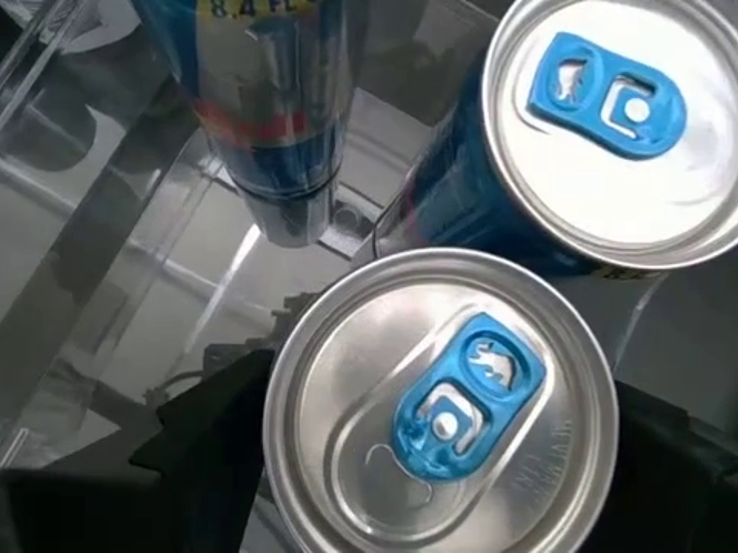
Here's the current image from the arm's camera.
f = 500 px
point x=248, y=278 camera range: 0.207 m
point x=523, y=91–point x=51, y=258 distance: 0.196 m
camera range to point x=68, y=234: 0.201 m
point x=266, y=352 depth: 0.102 m
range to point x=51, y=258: 0.199 m
